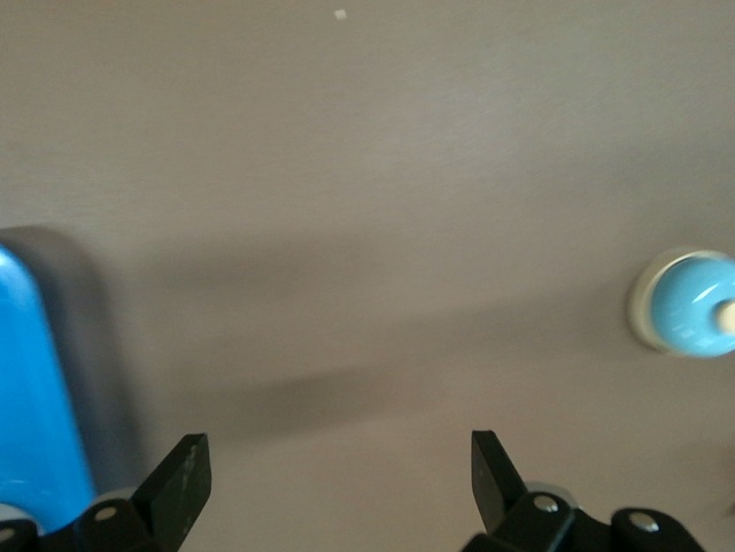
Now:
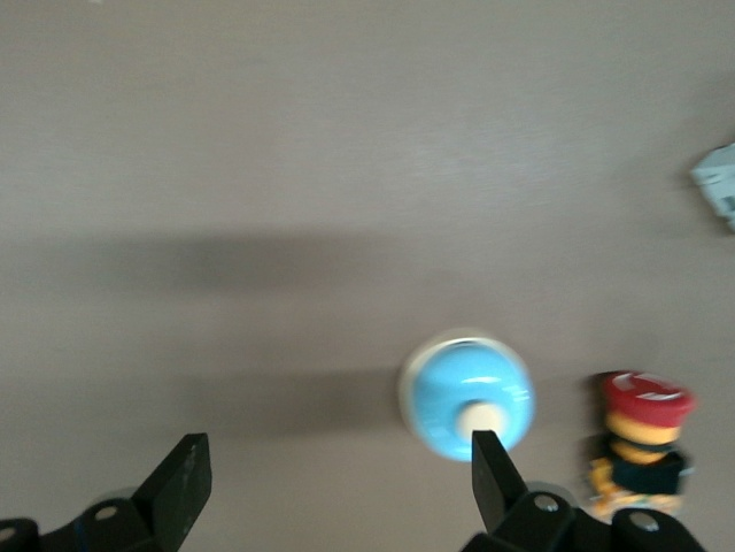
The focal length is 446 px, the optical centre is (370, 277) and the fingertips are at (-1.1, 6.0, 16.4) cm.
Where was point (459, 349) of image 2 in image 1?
[686, 264]
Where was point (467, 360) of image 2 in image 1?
[703, 270]
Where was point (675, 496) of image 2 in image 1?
out of view
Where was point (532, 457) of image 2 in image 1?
out of view
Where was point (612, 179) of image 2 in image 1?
out of view
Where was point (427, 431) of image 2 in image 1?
[678, 336]
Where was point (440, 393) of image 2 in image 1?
[688, 302]
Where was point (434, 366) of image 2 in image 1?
[673, 281]
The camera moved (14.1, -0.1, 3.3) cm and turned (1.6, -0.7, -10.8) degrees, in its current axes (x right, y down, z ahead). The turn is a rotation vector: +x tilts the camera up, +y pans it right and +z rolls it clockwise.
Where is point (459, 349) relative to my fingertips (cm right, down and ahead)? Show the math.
Same point in image 1: (686, 264)
Lens distortion: small
With the camera's turn undone = (686, 264) rotated by (-1.6, 0.7, 10.8) degrees = (690, 337)
Disparity in x = 690 − 459 = 231 px
Pixels from centre = 690 − 370 = 320 px
Depth = (focal length × move right − pixels from centre × move ahead) ÷ disparity = (446 × 14.1 − 320 × 3.3) ÷ 231 = (6288.6 − 1056) ÷ 231 = 5232.6 ÷ 231 = 22.7 cm
Right of the camera = (x − centre x) × depth ÷ focal length = (459 − 370) × 22.7 ÷ 446 = 4.5 cm
Down from the camera = (y − centre y) × depth ÷ focal length = (349 − 277) × 22.7 ÷ 446 = 3.7 cm
Offset = (right, down, depth) − fingertips = (4.5, 3.7, 22.7) − (-1.1, 6.0, 16.4) = (5.6, -2.3, 6.3) cm
If I closed now, would that point be between the fingertips? no
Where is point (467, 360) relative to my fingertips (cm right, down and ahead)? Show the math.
Same point in image 1: (703, 270)
Lens distortion: small
With the camera's turn undone = (703, 270) rotated by (-1.6, 0.7, 10.8) degrees = (706, 346)
Disparity in x = 706 − 467 = 239 px
Pixels from centre = 706 − 370 = 336 px
Depth = (focal length × move right − pixels from centre × move ahead) ÷ disparity = (446 × 14.1 − 336 × 3.3) ÷ 239 = (6288.6 − 1108.8) ÷ 239 = 5179.8 ÷ 239 = 21.7 cm
Right of the camera = (x − centre x) × depth ÷ focal length = (467 − 370) × 21.7 ÷ 446 = 4.7 cm
Down from the camera = (y − centre y) × depth ÷ focal length = (360 − 277) × 21.7 ÷ 446 = 4.0 cm
Offset = (right, down, depth) − fingertips = (4.7, 4.0, 21.7) − (-1.1, 6.0, 16.4) = (5.8, -2.0, 5.3) cm
If I closed now, would that point be between the fingertips? no
